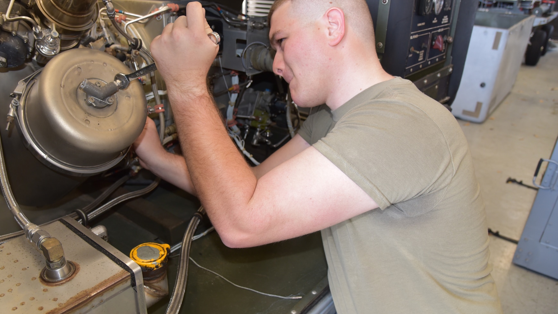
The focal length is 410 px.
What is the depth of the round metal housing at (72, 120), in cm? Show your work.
Endpoints: (15, 112), (146, 112)
Real size: about 26.8 cm
Size in pixels = 146 - 15 = 131 px
Distance from the camera = focal length * real size / size in pixels = 410 * 26.8 / 131 = 83.9 cm
